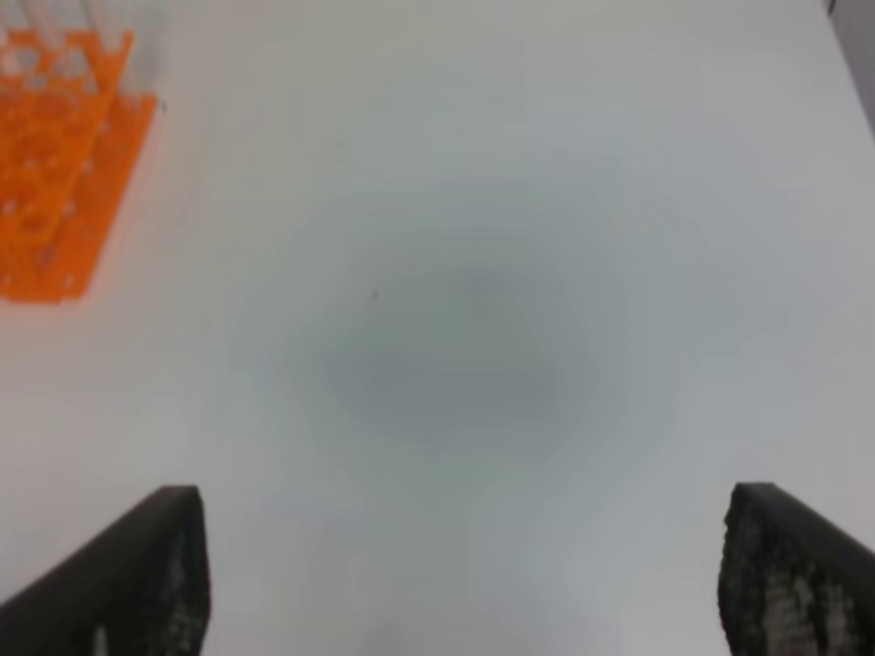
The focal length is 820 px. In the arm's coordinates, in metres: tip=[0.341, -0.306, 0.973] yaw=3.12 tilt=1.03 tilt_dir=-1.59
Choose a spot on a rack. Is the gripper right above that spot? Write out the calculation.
Rack: at (55, 152)
Going straight down, the gripper lands: below the picture
Offset right in the picture: about -0.208 m
Offset up in the picture: about 0.302 m
Picture right, in the arm's axes = (cos(yaw), sin(yaw)) = (cos(3.12), sin(3.12)) = (-1.000, 0.022)
Picture up, in the arm's axes = (-sin(yaw), cos(yaw)) = (-0.022, -1.000)
Move = offset right * picture right + offset up * picture up = -0.208 * (-1.000, 0.022) + 0.302 * (-0.022, -1.000) = (0.201, -0.307) m
Target = tip + move = (0.341, -0.306) + (0.201, -0.307) = (0.542, -0.613) m
Length of the move = sqrt(0.201^2 + (-0.307)^2) = 0.367 m
Lined up (within 0.02 m)? 0.367 >= 0.02, so no
